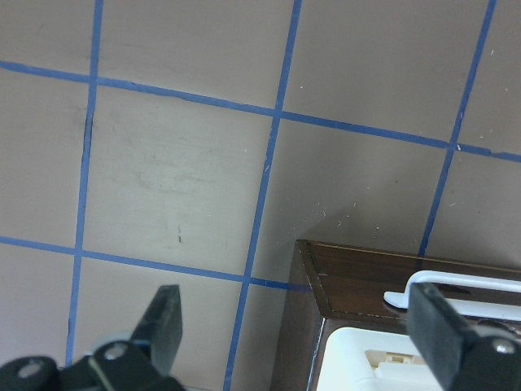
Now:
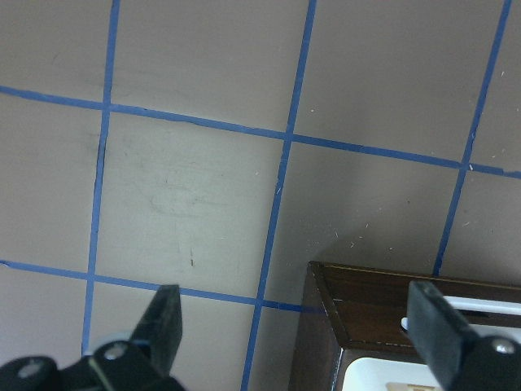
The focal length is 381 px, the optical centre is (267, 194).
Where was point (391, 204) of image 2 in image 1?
[379, 183]
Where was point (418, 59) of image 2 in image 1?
[408, 36]
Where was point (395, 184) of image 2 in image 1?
[383, 163]
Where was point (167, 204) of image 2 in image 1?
[155, 179]
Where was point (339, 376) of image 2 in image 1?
[321, 345]
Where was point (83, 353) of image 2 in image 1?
[70, 329]
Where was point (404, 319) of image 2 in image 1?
[387, 293]
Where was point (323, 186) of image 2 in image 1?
[311, 164]
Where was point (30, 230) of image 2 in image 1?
[16, 204]
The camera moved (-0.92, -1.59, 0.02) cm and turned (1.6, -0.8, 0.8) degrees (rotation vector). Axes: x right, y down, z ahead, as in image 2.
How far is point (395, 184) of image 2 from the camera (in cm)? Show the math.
Match in image 1: (383, 163)
Lens distortion: small
Corrected for the turn = (383, 163) rotated by (-1.6, 0.8, -0.8) degrees = (388, 172)
Parallax in y = 172 − 184 = -12 px
Pixels from centre = 172 − 194 = -22 px
Depth = (focal length × move down − pixels from centre × move ahead) ÷ parallax = (381 × (-1.59) − (-22) × 0.02) ÷ (-12) = (-605.79 − (-0.44)) ÷ (-12) = -605.35 ÷ (-12) = 50.4 cm
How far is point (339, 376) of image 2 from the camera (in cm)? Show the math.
Match in image 1: (321, 345)
Lens distortion: small
Corrected for the turn = (321, 345) rotated by (-1.6, 0.8, -0.8) degrees = (329, 357)
Parallax in y = 357 − 376 = -19 px
Pixels from centre = 357 − 194 = 163 px
Depth = (focal length × move down − pixels from centre × move ahead) ÷ parallax = (381 × (-1.59) − 163 × 0.02) ÷ (-19) = (-605.79 − 3.26) ÷ (-19) = -609.05 ÷ (-19) = 32.1 cm
